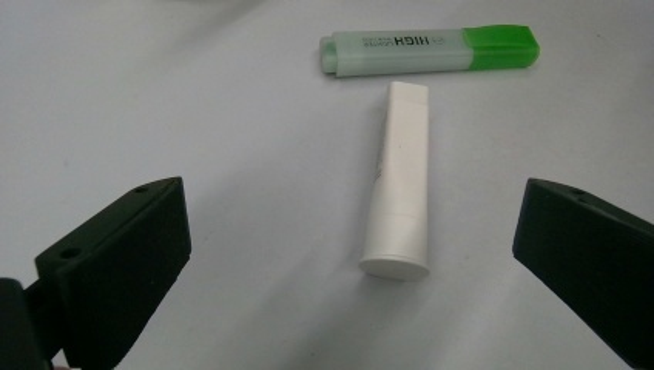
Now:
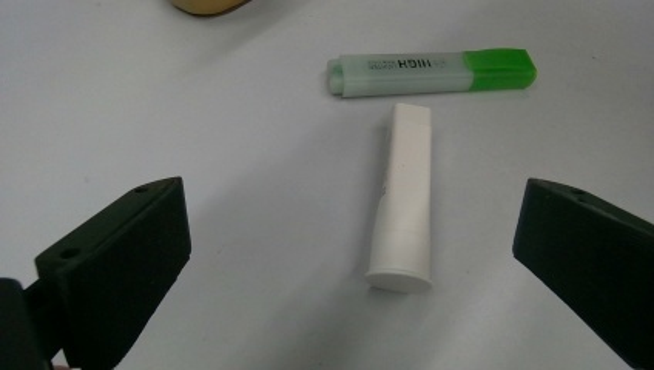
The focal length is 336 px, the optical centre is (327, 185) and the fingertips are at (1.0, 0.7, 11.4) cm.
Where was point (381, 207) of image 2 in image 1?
[377, 190]
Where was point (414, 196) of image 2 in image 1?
[410, 179]
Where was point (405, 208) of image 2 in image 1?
[402, 191]
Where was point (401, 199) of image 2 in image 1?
[398, 181]
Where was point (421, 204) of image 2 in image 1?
[419, 187]
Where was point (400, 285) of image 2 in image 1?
[396, 272]
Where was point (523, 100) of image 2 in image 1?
[525, 80]
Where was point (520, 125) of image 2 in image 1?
[522, 106]
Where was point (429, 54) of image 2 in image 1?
[427, 31]
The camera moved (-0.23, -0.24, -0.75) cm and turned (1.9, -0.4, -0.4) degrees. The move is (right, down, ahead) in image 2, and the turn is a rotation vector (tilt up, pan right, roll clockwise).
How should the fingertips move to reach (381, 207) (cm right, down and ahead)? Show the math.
In image 1: (377, 190)
Lens distortion: small
Without the rotation = (377, 190) rotated by (-1.9, 0.4, 0.4) degrees = (379, 202)
Parallax in y = 202 − 207 = -5 px, too small to triangulate
Depth by eye ≈ 14.5 cm
Right of the camera = (x − centre x) × depth ÷ focal length = (381 − 327) × 14.5 ÷ 336 = 2.3 cm
Down from the camera = (y − centre y) × depth ÷ focal length = (207 − 185) × 14.5 ÷ 336 = 0.9 cm
Offset = (right, down, depth) − fingertips = (2.3, 0.9, 14.5) − (1.0, 0.7, 11.4) = (1.3, 0.2, 3.1) cm
Would closing now pinch that exact spot? no
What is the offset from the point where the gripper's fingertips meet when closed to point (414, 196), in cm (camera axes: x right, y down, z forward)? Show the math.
In image 1: (410, 179)
Lens distortion: small
Without the rotation = (410, 179) rotated by (-1.9, 0.4, 0.4) degrees = (412, 191)
Parallax in y = 191 − 196 = -5 px, too small to triangulate
Depth by eye ≈ 14.4 cm
Right of the camera = (x − centre x) × depth ÷ focal length = (414 − 327) × 14.4 ÷ 336 = 3.7 cm
Down from the camera = (y − centre y) × depth ÷ focal length = (196 − 185) × 14.4 ÷ 336 = 0.5 cm
Offset = (right, down, depth) − fingertips = (3.7, 0.5, 14.4) − (1.0, 0.7, 11.4) = (2.7, -0.2, 3.0) cm
Would closing now pinch that exact spot? no
